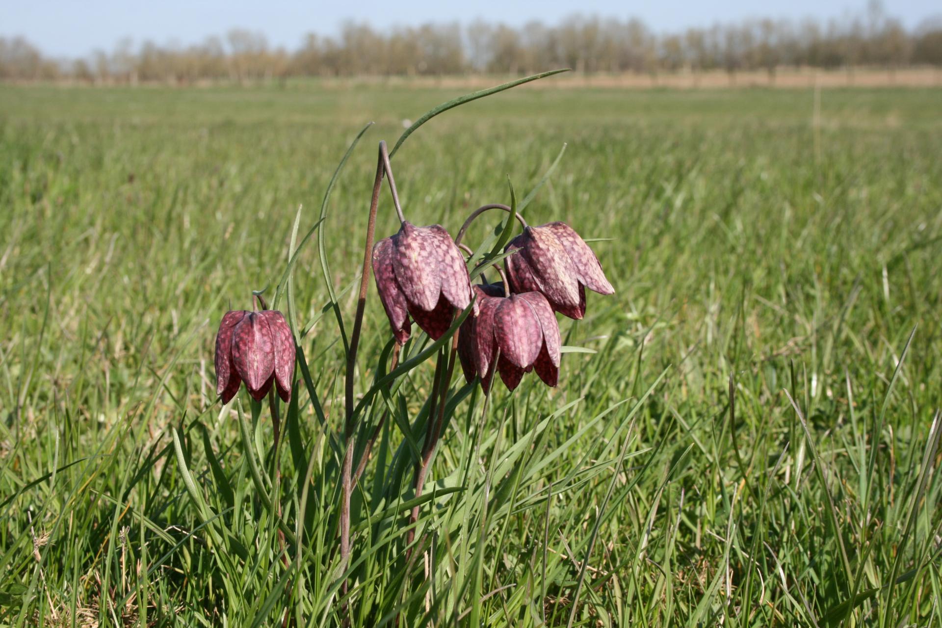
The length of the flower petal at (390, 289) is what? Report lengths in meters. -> 0.035
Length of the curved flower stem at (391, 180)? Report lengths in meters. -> 0.027
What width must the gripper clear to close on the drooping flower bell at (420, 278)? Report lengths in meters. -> 0.030
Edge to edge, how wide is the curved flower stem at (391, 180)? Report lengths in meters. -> 0.002
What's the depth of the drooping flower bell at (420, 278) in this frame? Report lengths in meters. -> 0.362
